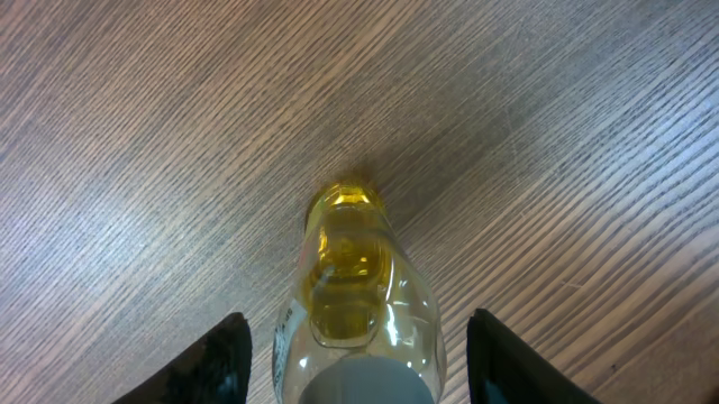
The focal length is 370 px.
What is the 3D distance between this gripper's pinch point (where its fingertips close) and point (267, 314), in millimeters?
146

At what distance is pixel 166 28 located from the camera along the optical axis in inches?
7.38

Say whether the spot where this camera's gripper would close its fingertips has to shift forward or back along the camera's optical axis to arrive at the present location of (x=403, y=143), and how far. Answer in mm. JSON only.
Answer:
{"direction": "forward", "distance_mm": 111}

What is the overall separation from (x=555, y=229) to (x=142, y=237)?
24.7 centimetres

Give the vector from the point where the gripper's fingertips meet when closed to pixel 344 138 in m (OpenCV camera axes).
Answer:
(-0.008, -0.069, 0.109)

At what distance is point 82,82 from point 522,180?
0.250 m

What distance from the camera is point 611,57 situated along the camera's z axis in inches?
7.96

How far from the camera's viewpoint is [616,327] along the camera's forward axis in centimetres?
24.2

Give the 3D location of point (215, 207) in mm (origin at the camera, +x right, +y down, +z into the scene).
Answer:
(-83, 3, 209)

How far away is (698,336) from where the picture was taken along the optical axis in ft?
0.813

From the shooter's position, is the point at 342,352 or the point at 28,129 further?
the point at 28,129

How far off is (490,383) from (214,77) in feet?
0.627

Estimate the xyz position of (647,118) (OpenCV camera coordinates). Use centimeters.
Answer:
(16.9, -4.9, 21.1)

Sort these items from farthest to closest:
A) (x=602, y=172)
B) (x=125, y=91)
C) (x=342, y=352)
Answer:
1. (x=602, y=172)
2. (x=125, y=91)
3. (x=342, y=352)

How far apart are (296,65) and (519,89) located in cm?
12.4

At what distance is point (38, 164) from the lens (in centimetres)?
19.9

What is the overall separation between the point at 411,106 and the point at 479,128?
0.134 ft

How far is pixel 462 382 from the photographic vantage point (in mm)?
83

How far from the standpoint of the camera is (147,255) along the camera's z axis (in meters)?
0.213

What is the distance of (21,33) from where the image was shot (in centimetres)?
18.5

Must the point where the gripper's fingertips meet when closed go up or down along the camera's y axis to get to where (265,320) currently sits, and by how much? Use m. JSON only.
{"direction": "down", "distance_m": 0.040}

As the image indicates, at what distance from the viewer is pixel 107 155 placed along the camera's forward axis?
0.200 meters

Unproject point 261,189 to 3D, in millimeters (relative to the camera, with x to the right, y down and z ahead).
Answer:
(-56, -8, 208)

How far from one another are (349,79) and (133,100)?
0.117 meters

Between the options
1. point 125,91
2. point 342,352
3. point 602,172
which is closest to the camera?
point 342,352

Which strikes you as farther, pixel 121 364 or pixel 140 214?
pixel 121 364

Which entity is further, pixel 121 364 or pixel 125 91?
pixel 121 364
